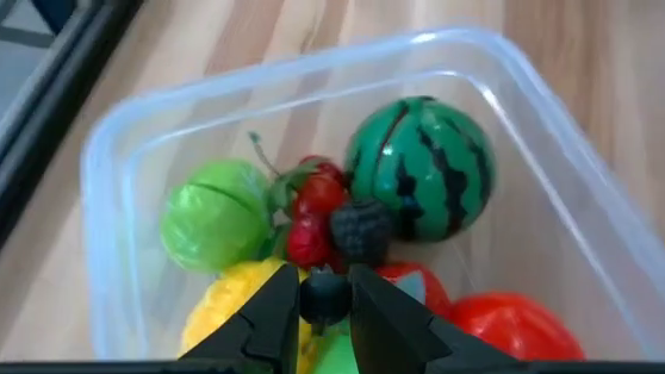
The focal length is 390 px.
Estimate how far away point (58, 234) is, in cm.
19.7
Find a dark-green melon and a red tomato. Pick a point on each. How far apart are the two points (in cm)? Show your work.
Dark-green melon: at (420, 166), depth ≈ 14.1 cm
Red tomato: at (502, 317), depth ≈ 13.0 cm
Offset across the image ≈ 5.8 cm
Depth offset = 14.1 − 13.0 = 1.1 cm
Distance = √(offset across the image² + depth offset²) = √(5.8² + 1.1²) = 5.9 cm
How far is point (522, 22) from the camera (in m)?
0.25
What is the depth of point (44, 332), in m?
0.18
